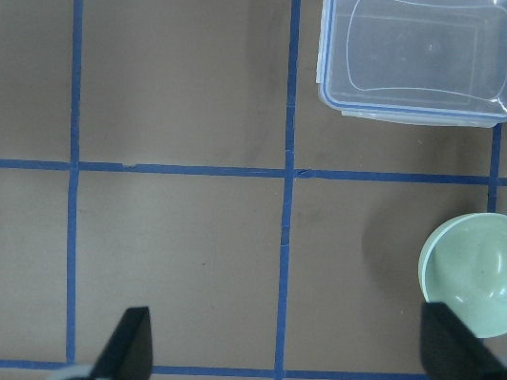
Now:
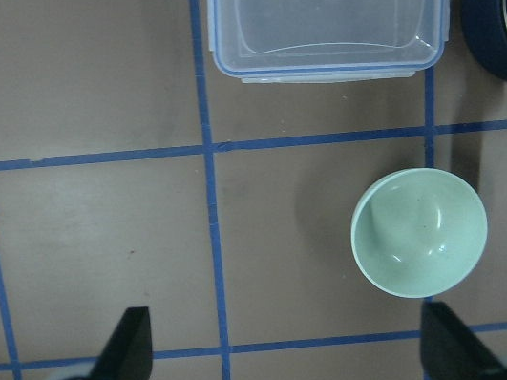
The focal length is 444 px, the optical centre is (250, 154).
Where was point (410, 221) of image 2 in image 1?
[469, 264]
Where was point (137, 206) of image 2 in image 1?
[215, 220]
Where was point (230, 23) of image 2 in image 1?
[340, 61]
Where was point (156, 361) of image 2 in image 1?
[208, 377]
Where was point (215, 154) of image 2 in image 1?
[295, 179]
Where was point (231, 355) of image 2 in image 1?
out of view
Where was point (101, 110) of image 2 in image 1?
[197, 126]
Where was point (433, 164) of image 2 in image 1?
[496, 212]
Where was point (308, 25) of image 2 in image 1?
[408, 71]
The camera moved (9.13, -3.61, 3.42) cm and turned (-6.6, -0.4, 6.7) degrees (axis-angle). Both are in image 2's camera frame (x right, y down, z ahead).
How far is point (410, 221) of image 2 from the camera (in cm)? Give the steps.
In image 1: (469, 264)
Lens distortion: small
Corrected for the turn = (469, 264) rotated by (6.6, 0.4, -6.7) degrees = (477, 186)
Shift in x = 477 - 410 = 67 px
Pixels from centre = 477 - 250 = 227 px
Depth = (focal length * move right - pixels from centre * move ahead) / shift = (444 * 9.13 - 227 * 3.42) / 67 = (4053.72 - 776.34) / 67 = 3277.38 / 67 = 48.9 cm
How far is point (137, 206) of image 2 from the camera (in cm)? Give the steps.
In image 1: (215, 220)
Lens distortion: small
Corrected for the turn = (215, 220) rotated by (6.6, 0.4, -6.7) degrees = (223, 172)
Shift in x = 223 - 137 = 86 px
Pixels from centre = 223 - 250 = -27 px
Depth = (focal length * move right - pixels from centre * move ahead) / shift = (444 * 9.13 - (-27) * 3.42) / 86 = (4053.72 - (-92.34)) / 86 = 4146.06 / 86 = 48.2 cm
